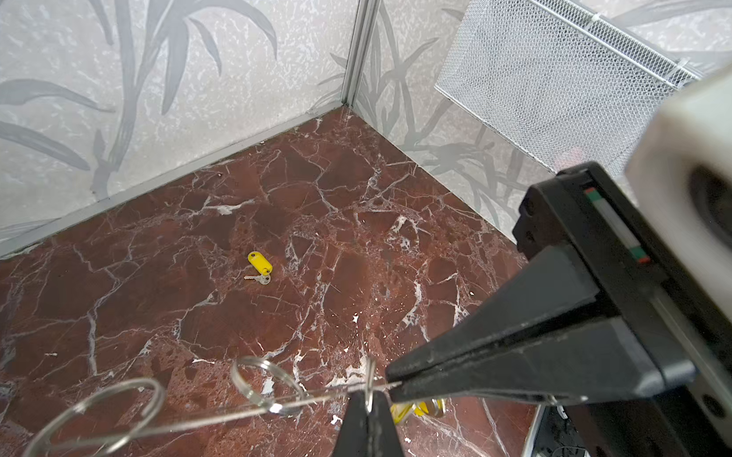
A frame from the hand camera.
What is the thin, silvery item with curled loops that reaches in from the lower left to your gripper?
It is a piece of metal wire bent into loops.

What's the range from the camera to the key tag located at (x=260, y=262)?
approximately 0.493 metres

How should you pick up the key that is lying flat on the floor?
Grip it gently by the attached plastic tag, since that is thicker and easier to grasp than the thin metal.

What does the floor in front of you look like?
It is a reddish-brown surface with a marble-like pattern of pale veins.

